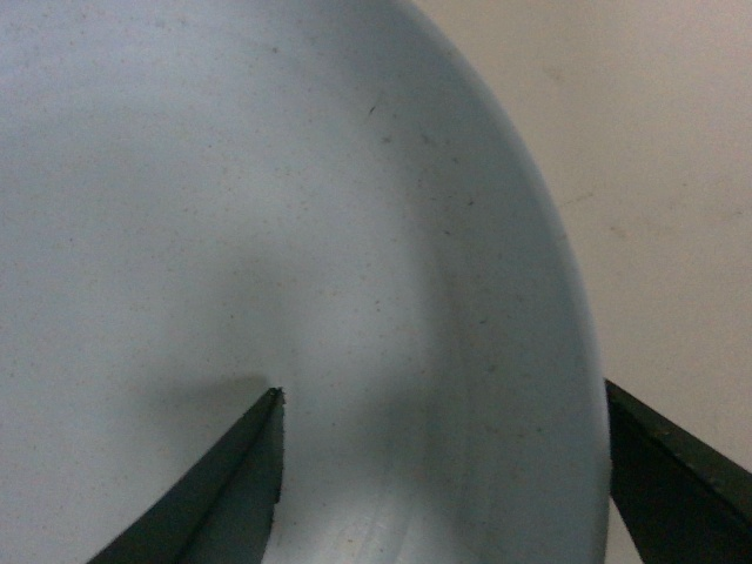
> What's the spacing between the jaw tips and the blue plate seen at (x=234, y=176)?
6.5 cm.
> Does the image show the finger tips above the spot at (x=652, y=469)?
Yes.
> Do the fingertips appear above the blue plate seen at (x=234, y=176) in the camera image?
No.
